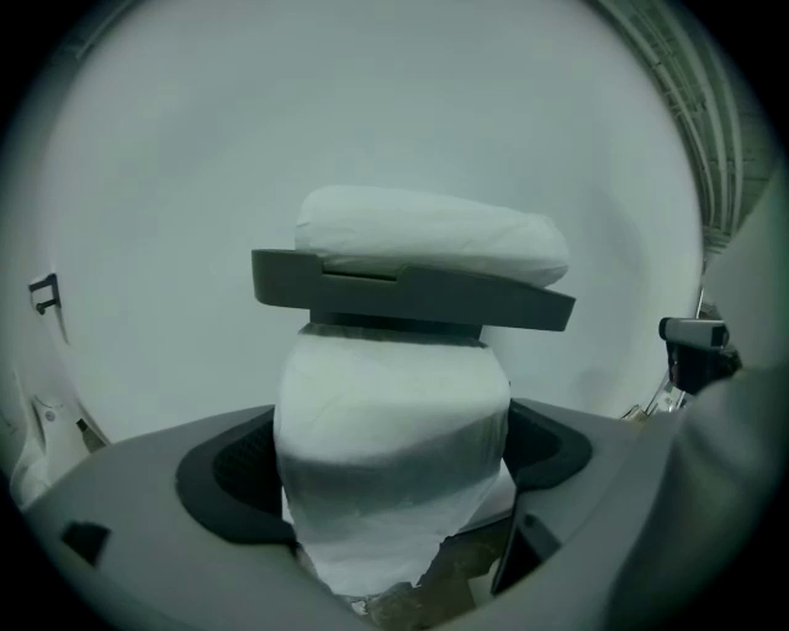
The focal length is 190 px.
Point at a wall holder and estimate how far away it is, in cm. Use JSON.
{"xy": [406, 292], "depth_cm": 6.5}
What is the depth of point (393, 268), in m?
0.063
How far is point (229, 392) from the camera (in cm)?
17.5
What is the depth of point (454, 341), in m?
0.076
